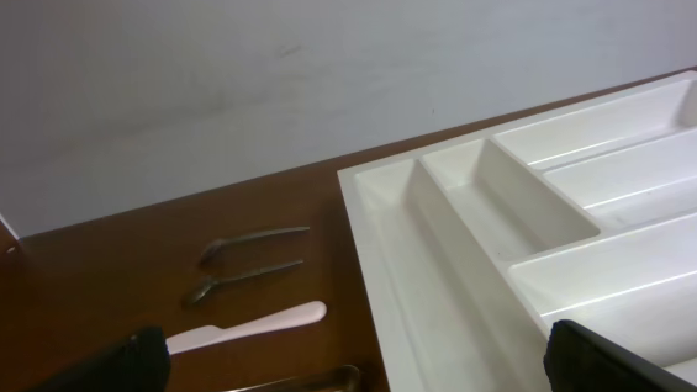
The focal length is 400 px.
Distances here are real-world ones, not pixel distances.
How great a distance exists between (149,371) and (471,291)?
26.9cm

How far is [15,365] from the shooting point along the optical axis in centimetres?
38.7

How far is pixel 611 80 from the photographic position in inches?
23.37

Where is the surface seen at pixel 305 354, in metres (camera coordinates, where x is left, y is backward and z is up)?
(0.033, -0.307, -0.122)

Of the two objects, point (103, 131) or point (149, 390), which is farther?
point (103, 131)

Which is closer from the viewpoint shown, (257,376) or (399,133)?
(257,376)

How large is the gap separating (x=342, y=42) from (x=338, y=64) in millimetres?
29

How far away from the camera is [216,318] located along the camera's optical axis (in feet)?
1.212

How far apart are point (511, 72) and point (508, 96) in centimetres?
3.7

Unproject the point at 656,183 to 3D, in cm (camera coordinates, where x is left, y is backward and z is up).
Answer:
(-29.1, -36.5, 1.2)

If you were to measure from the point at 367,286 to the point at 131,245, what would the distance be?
406 millimetres

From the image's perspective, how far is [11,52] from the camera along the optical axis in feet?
1.719

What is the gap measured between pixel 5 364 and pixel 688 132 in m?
0.677

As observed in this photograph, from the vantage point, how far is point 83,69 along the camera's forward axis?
537 mm

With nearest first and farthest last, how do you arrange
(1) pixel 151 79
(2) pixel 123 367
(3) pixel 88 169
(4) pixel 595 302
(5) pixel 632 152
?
(2) pixel 123 367
(4) pixel 595 302
(5) pixel 632 152
(1) pixel 151 79
(3) pixel 88 169

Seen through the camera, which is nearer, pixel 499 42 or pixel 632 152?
pixel 632 152

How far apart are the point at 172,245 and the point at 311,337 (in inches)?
10.82

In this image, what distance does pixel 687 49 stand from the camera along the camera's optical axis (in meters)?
0.578

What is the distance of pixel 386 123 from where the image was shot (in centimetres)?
60.3

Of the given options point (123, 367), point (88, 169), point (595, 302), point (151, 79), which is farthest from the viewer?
point (88, 169)

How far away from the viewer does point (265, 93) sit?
567mm

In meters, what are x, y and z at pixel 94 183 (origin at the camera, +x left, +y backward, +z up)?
(0.385, -0.616, 0.019)

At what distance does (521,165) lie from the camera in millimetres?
369
